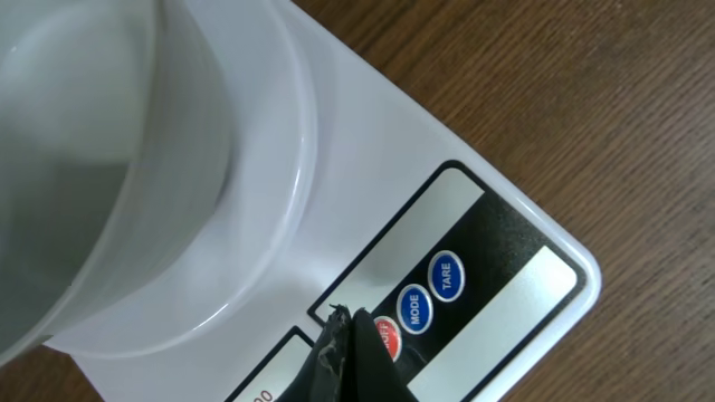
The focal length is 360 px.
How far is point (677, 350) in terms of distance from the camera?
0.375ft

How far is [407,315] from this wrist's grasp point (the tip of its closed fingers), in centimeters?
2.5

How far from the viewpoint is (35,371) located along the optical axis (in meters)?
0.17

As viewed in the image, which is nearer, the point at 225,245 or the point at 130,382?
the point at 225,245

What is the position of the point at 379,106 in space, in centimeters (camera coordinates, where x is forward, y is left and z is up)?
(11.7, -0.7, 3.1)

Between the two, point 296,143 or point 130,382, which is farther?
point 130,382

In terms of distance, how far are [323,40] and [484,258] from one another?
0.291 ft

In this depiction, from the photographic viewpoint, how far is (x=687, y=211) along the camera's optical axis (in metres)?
0.12

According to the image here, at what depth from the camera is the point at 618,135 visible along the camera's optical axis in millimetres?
123

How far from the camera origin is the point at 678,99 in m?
0.12

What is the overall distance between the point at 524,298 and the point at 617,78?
0.08 metres

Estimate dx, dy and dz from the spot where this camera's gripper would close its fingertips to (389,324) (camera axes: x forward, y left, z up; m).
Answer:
(0.020, -0.011, -0.005)

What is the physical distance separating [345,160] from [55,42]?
4.09 inches

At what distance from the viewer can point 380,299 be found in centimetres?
11.5

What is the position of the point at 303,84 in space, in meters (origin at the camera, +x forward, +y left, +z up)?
(0.110, 0.017, 0.036)

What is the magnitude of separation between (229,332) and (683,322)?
0.15 meters

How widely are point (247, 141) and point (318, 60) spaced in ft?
0.12

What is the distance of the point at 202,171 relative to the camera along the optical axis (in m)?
0.09

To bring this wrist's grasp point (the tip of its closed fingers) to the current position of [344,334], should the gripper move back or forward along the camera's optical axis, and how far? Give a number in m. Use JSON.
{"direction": "back", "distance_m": 0.019}

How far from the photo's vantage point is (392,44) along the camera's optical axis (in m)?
0.14

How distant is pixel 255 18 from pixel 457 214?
0.09m

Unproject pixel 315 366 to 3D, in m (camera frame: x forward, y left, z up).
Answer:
(0.063, 0.007, -0.029)

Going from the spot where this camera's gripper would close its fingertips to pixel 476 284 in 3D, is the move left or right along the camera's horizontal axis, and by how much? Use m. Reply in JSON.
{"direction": "right", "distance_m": 0.037}

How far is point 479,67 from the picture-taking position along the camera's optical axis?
13.4 cm
